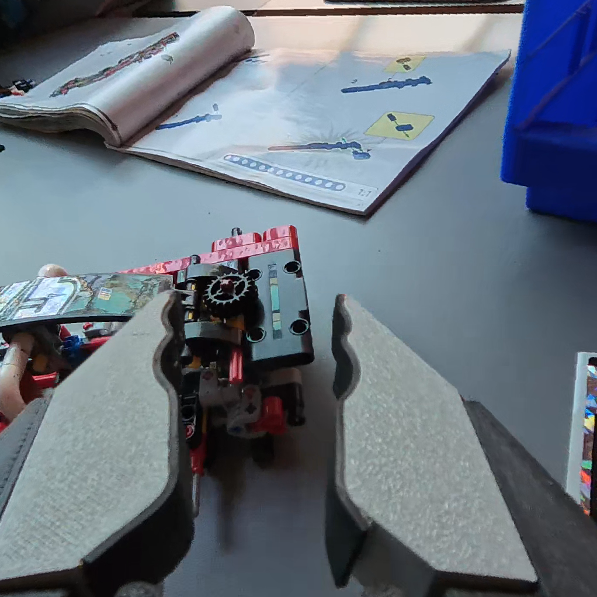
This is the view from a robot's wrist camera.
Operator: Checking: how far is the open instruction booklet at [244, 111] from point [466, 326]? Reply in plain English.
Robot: The distance of the open instruction booklet at [244, 111] from point [466, 326] is about 0.281 meters.
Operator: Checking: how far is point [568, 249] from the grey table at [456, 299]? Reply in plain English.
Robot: The distance of point [568, 249] from the grey table at [456, 299] is about 0.059 meters.
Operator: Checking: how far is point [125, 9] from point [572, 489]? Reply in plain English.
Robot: The distance of point [125, 9] from point [572, 489] is about 0.869 meters.
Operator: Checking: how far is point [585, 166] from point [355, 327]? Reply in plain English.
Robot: The distance of point [585, 166] from point [355, 327] is about 0.153 meters.
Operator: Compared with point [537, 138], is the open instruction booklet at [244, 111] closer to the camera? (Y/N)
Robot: N
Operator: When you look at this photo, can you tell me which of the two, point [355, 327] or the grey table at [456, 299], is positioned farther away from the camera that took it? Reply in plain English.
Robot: For point [355, 327] versus the grey table at [456, 299], the deeper object is the grey table at [456, 299].
